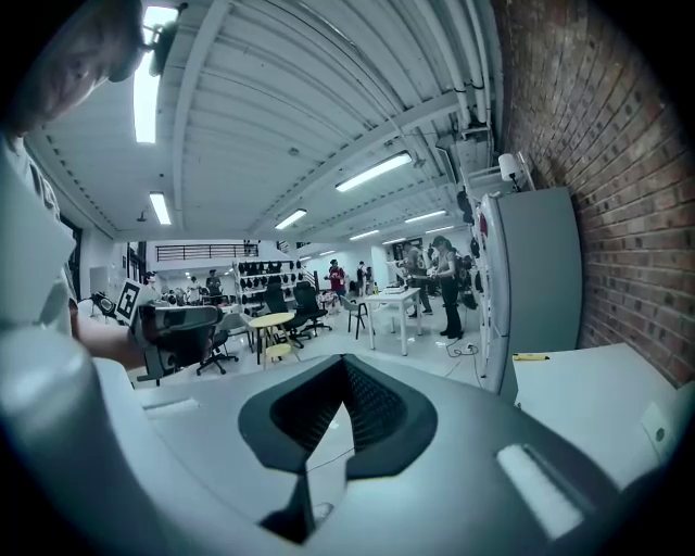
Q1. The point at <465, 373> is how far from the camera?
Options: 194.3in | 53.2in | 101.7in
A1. 53.2in

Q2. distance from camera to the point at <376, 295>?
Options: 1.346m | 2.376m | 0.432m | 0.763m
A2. 2.376m

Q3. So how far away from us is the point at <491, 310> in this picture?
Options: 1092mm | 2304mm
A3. 1092mm

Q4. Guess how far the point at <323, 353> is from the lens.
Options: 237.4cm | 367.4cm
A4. 237.4cm

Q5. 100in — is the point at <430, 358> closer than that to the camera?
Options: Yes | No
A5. Yes

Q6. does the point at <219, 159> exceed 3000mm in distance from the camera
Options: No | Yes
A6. No

